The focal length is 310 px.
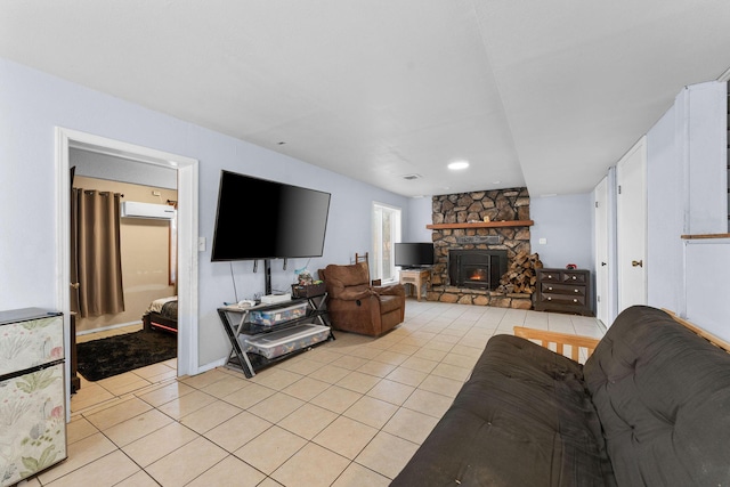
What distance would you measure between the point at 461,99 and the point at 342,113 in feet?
3.10

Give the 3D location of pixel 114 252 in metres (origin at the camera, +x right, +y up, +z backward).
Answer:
(-3.56, -0.13, -4.39)

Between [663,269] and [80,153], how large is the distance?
6019 mm

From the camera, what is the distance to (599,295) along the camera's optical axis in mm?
4652

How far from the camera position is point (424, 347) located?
3578 mm

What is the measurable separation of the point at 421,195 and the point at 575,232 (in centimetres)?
297

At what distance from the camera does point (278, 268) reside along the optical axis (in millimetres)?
3746

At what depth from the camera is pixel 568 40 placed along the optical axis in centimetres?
139

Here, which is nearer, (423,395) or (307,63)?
(307,63)

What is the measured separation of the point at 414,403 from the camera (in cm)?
233

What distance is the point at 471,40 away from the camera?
5.38 ft

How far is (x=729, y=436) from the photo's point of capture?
0.71m

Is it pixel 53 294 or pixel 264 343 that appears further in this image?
pixel 264 343

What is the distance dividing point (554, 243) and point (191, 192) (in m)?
6.01

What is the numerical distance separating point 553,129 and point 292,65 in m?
2.01

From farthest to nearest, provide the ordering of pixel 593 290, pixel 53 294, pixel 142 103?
pixel 593 290 → pixel 142 103 → pixel 53 294

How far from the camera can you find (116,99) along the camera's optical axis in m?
2.33

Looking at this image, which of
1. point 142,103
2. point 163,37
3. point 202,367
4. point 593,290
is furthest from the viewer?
point 593,290

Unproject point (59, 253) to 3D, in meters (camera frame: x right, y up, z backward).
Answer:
(-2.04, -0.07, -2.07)

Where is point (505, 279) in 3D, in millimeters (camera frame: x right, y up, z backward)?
(2711, -702, -5938)

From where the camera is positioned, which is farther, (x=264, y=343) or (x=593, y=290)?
(x=593, y=290)

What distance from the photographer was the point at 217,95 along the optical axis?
2.29m

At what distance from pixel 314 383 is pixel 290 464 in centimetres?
98
